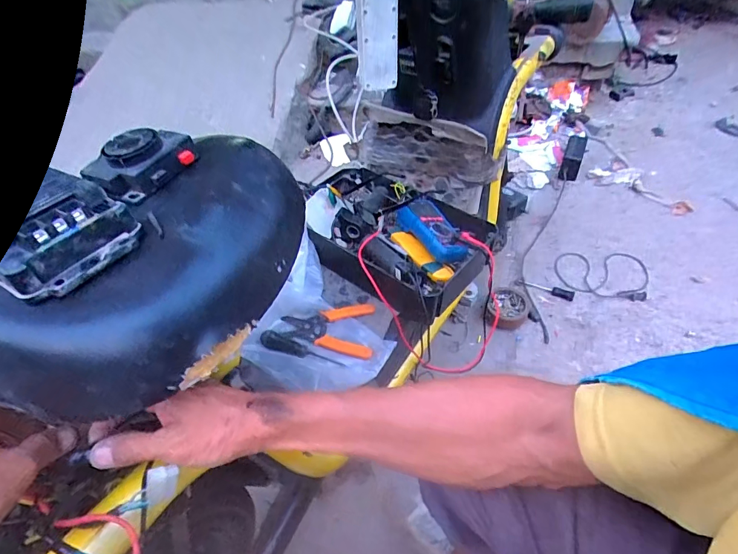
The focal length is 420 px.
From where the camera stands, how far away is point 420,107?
72.4cm

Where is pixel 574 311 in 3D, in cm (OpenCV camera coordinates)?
(52.4, 8.8, 107.4)

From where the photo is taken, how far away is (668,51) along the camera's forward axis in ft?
6.38

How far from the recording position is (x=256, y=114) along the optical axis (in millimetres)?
1573

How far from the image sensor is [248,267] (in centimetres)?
34.7

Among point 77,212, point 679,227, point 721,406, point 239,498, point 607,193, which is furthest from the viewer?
point 607,193

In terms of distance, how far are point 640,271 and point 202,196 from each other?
1.16 metres

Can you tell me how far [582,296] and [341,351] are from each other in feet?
2.47

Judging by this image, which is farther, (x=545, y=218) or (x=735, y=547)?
(x=545, y=218)

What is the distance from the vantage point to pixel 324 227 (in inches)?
31.24

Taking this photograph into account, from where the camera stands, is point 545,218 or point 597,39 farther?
point 597,39

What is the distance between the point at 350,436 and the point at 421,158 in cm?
60.7

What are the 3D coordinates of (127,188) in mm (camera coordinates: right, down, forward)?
(-207, -76, 363)

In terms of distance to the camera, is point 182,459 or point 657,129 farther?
point 657,129

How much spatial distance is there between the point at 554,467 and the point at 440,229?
1.386 ft

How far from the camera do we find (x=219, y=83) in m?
1.65

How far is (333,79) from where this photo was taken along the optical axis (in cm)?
155.0

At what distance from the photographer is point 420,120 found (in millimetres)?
757

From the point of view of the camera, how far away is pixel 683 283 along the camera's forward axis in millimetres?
1101

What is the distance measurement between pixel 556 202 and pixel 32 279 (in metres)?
1.35

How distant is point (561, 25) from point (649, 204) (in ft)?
2.10

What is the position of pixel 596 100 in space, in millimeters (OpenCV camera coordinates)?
(908, -707, 1689)

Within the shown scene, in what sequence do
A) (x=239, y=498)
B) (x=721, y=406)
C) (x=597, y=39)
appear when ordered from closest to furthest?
(x=721, y=406) < (x=239, y=498) < (x=597, y=39)
